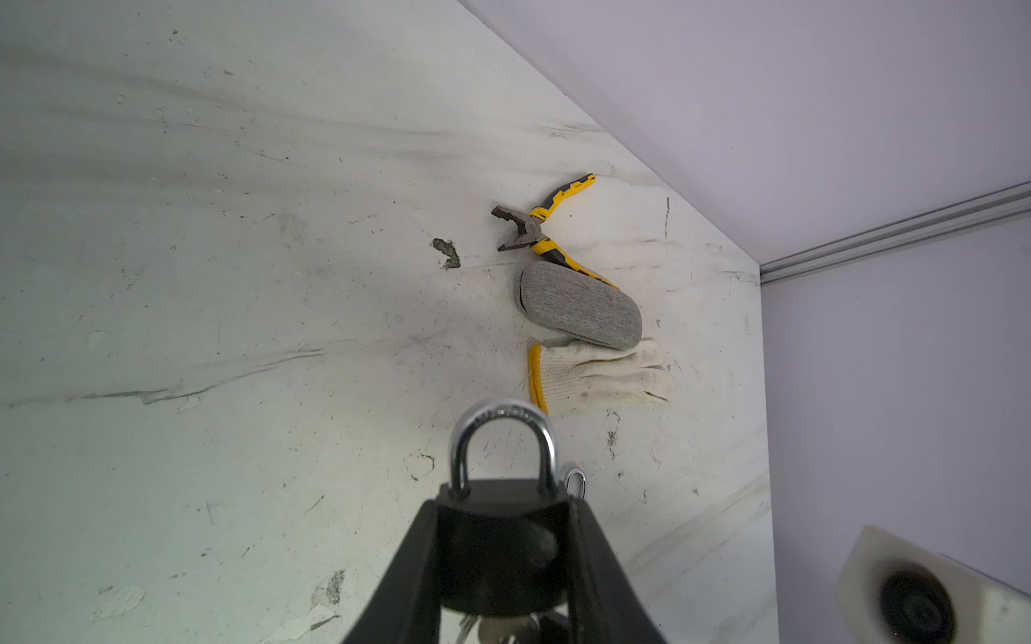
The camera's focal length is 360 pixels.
### Which of the two, the glove or the black padlock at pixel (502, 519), is longer in real life?
glove

### To drag the grey case at pixel (567, 302) across to the black padlock, does it go up or down in the image?
down

### Looking at this image, is the grey case at pixel (567, 302) narrow enough for a gripper whose fingers open to 10 cm? (Y/N)
Y

### Depth relative to the camera, the glove vs the black padlock: closer or farther?
farther

